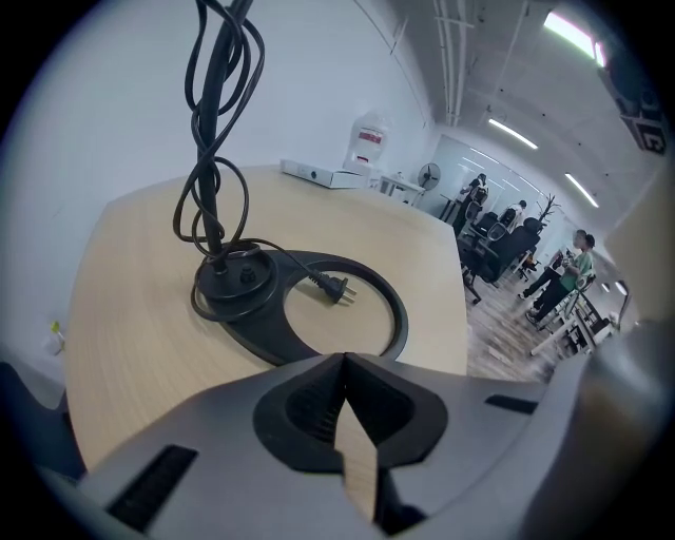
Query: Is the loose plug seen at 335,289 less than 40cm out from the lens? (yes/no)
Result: Yes
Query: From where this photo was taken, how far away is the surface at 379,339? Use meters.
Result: That's 0.147m.
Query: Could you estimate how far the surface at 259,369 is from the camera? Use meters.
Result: I'd say 0.104m.
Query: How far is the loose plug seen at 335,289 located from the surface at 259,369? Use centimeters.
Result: My estimate is 10.1cm.
